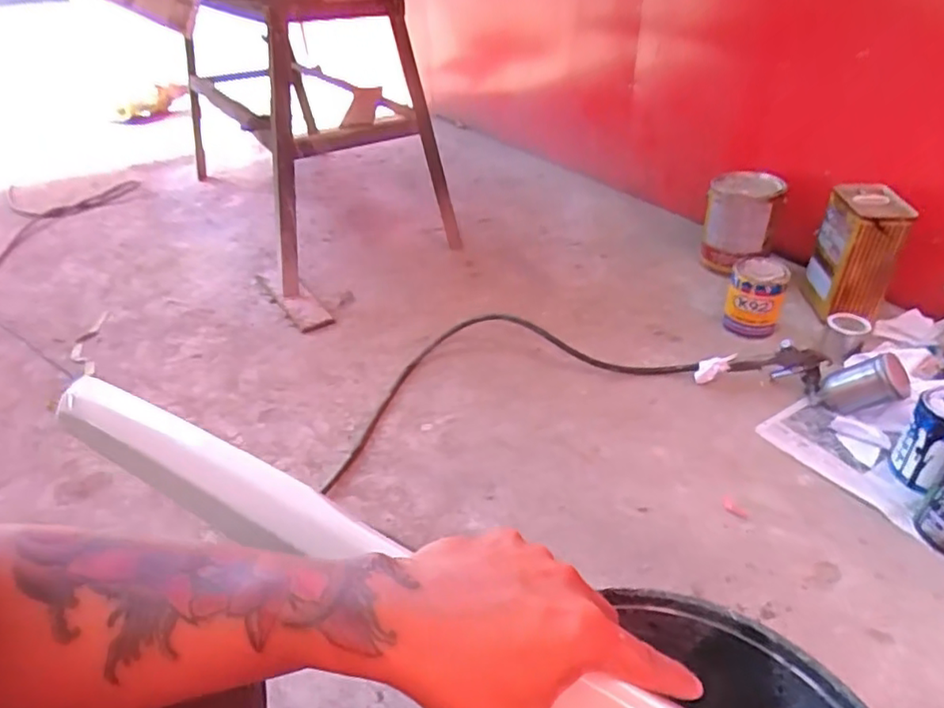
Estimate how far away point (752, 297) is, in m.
1.21
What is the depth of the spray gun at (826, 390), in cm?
107.4
